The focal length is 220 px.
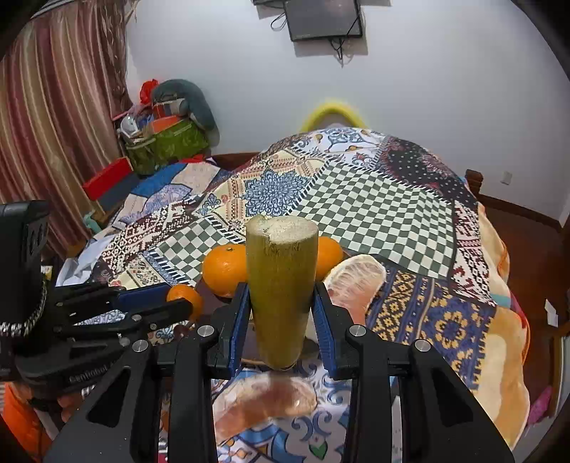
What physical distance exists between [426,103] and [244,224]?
4.045ft

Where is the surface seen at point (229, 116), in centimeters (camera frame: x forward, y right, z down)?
(140.7, -35.7, -86.9)

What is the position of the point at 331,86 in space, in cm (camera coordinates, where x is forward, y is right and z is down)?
(102.7, 30.5, -86.3)

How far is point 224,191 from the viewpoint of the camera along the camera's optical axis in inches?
16.33

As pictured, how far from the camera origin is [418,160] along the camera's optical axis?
394 mm

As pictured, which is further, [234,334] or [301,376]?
[301,376]

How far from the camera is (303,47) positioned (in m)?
0.90

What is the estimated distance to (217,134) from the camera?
1553 millimetres

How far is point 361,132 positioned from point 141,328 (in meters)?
0.57

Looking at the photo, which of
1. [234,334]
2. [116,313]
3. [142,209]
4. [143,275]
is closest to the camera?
[234,334]

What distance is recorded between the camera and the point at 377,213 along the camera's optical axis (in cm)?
31.8

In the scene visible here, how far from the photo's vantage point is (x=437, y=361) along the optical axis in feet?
0.17

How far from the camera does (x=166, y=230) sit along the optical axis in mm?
357

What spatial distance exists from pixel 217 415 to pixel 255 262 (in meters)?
0.15

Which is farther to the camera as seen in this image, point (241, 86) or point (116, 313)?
point (241, 86)

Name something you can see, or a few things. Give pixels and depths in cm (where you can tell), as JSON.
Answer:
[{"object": "pomelo wedge", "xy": [265, 401], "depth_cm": 14.2}, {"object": "curtain", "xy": [53, 118]}]

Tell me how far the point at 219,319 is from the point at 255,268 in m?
0.03

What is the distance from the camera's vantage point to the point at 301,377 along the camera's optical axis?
0.17 meters
